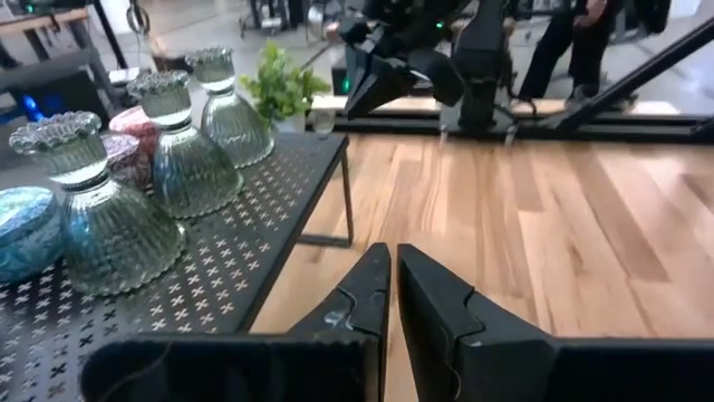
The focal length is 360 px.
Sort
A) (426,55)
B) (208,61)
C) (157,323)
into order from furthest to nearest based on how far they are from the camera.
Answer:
(426,55), (208,61), (157,323)

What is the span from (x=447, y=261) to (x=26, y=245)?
0.353m

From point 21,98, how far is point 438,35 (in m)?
3.026

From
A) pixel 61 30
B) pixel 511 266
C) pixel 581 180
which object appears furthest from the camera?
pixel 61 30

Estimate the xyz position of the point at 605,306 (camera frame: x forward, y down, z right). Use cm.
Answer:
(33.9, 9.6, 23.3)

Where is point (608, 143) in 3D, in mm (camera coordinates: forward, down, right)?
(586, -101, 407)

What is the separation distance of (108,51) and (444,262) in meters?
4.164

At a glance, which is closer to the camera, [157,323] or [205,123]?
[157,323]

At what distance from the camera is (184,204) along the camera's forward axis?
26.5 centimetres

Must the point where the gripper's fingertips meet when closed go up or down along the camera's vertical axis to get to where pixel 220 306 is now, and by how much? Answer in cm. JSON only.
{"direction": "down", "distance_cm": 3.6}

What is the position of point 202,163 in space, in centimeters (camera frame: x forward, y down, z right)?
(26.6, -3.1, -11.6)

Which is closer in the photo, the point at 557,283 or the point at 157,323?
the point at 157,323

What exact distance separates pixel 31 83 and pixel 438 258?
3.076 metres

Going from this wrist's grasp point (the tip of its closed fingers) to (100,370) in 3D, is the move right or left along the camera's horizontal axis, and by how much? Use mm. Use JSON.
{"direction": "left", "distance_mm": 36}

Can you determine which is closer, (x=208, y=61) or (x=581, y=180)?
(x=208, y=61)

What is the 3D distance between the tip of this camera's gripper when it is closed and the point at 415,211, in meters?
0.373

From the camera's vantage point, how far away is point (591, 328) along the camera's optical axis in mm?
320

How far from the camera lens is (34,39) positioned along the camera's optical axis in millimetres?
2970

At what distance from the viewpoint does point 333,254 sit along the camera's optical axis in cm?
42.4

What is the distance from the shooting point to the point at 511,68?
57.4cm

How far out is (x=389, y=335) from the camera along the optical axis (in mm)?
330

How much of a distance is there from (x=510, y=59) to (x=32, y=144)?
580 mm

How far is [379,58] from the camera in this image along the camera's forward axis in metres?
0.383

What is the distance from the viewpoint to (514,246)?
41.3 centimetres

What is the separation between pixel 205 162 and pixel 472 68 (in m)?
0.454

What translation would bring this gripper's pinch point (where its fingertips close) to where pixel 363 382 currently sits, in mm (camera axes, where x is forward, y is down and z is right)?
(-71, 0, -10)

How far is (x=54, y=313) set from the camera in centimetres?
20.0
